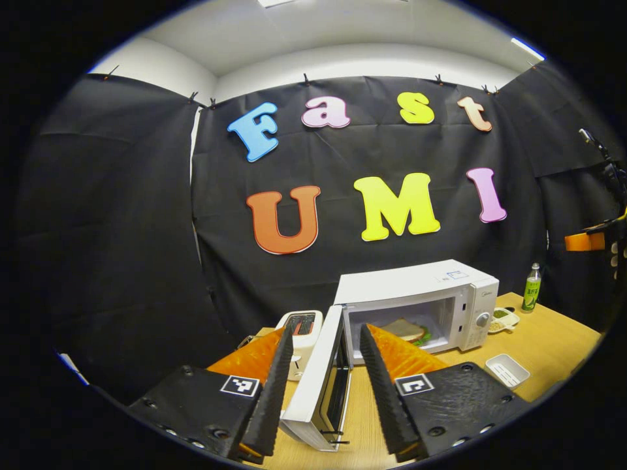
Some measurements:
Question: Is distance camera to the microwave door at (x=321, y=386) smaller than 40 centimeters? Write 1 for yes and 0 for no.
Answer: 1

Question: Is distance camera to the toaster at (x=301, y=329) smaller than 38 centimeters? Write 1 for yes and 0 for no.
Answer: 0

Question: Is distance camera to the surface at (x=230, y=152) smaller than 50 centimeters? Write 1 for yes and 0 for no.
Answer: 0

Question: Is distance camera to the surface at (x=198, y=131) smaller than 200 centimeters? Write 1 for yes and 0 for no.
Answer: 1

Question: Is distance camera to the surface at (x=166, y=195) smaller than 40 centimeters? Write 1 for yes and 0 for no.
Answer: 0

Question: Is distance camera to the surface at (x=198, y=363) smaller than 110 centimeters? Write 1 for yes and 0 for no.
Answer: 1

